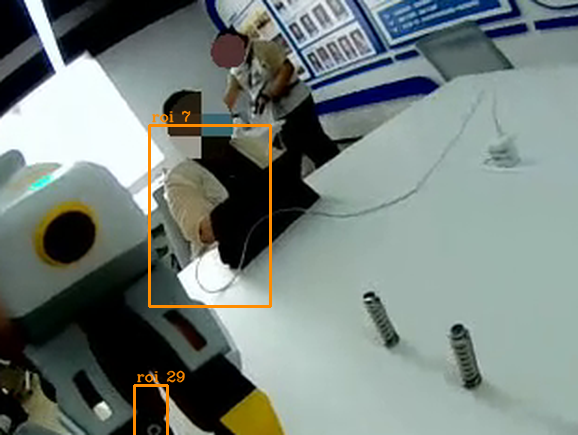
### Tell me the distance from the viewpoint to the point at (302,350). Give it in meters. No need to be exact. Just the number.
0.4

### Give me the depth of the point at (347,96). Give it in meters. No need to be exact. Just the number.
3.6

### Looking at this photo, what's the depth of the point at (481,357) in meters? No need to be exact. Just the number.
0.3

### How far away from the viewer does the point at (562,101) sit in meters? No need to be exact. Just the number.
0.6

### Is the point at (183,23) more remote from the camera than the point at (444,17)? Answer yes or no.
yes

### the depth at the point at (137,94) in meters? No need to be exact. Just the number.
4.3

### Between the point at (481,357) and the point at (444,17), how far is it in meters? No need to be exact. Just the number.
2.6

